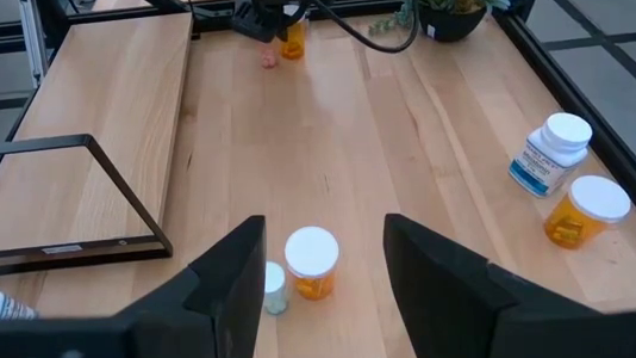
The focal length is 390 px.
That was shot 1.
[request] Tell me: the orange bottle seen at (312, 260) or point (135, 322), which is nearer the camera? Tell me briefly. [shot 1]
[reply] Point (135, 322).
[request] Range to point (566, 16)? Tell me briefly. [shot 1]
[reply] Looks like 221.6 cm.
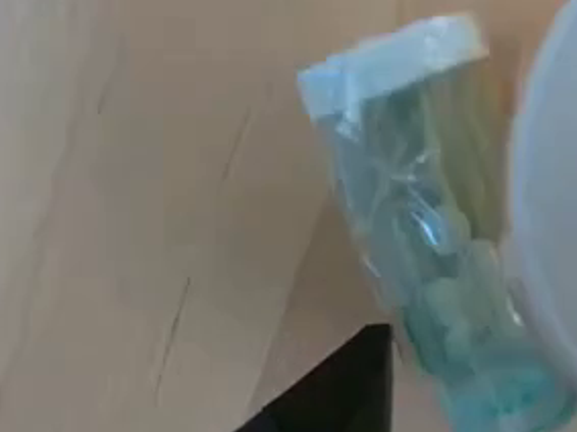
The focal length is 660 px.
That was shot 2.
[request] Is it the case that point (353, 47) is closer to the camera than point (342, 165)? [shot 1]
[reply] No.
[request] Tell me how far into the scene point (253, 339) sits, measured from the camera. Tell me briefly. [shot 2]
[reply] About 12.4 cm from the camera.
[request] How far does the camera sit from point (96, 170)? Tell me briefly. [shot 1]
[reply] About 41.0 cm.
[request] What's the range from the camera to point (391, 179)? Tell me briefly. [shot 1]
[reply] 45.1 cm from the camera.
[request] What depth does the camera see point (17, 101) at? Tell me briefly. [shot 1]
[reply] 183.2 cm from the camera.
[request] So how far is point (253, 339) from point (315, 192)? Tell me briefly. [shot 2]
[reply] roughly 3.0 cm
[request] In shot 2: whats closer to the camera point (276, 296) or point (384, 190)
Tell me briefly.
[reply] That's point (384, 190).
